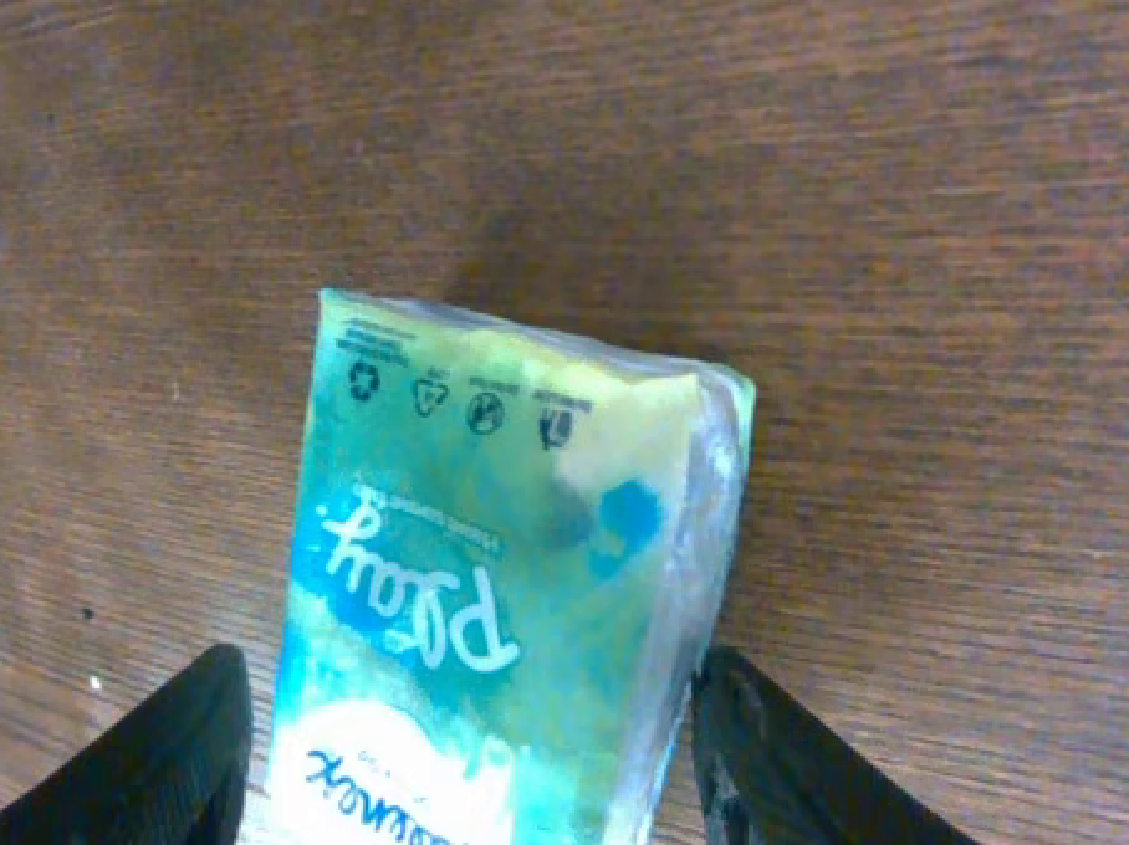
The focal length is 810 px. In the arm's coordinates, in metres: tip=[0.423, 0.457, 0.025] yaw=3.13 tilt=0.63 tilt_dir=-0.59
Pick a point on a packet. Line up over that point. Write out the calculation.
Packet: at (523, 480)
Going straight down, the gripper lands at: (461, 690)
Gap right in the picture: about 0.012 m
Gap up in the picture: about 0.028 m
Picture right, in the arm's axes = (cos(yaw), sin(yaw)) = (cos(3.13), sin(3.13)) = (-1.000, 0.012)
Picture up, in the arm's axes = (-sin(yaw), cos(yaw)) = (-0.012, -1.000)
Move = gap right * picture right + gap up * picture up = 0.012 * (-1.000, 0.012) + 0.028 * (-0.012, -1.000) = (-0.012, -0.028) m
Goal = tip + move = (0.423, 0.457) + (-0.012, -0.028) = (0.411, 0.429) m
Distance to move = sqrt((-0.012)^2 + (-0.028)^2) = 0.030 m
Already lined up (within 0.02 m)? 0.030 >= 0.02, so no
